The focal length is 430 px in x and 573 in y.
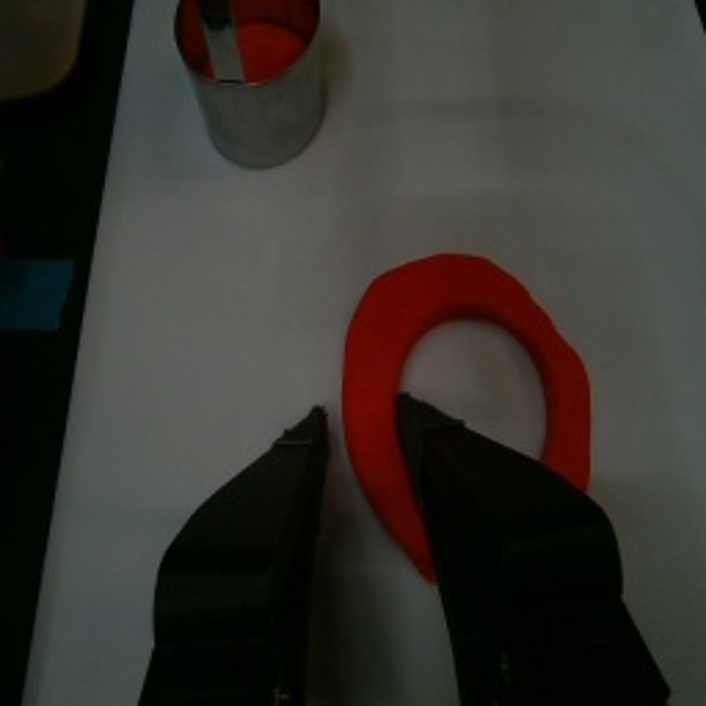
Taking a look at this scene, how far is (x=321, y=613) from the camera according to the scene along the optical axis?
13.2 centimetres

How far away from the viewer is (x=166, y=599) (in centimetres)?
6.9

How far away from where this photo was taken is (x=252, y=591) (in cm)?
7.0
